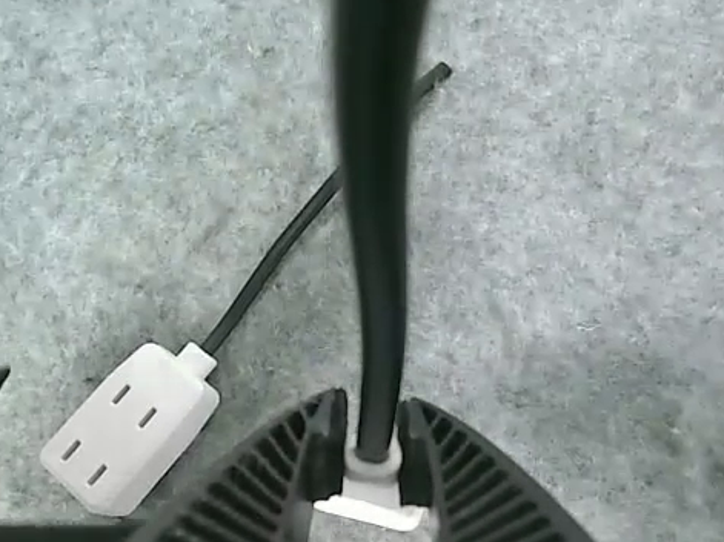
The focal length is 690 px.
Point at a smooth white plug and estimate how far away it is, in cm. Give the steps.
Pixel: (122, 441)
Endpoints: (98, 386), (178, 458)
Span in the image = √((178 − 98)² + (458 − 386)²) = 108 px
Real span ≈ 3.3 cm
Depth = focal length × real span / span in the image = 690 × 3.3 / 108 = 21.1 cm
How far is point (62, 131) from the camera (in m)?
0.270
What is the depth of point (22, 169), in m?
0.268
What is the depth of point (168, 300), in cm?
24.3
